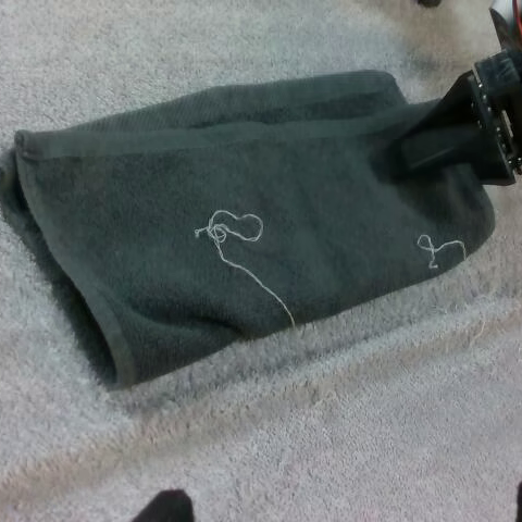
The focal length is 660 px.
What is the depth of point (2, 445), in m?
0.25
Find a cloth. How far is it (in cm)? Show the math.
Pixel: (276, 171)
Edges: (205, 91), (288, 325)
Apparent span = sqrt((288 - 205)^2 + (325 - 91)^2) = 248 px
Actual span: about 13.2 cm
Depth = focal length * actual span / apparent span = 660 * 13.2 / 248 = 35.1 cm
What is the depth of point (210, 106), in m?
0.35
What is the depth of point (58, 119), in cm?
30.4
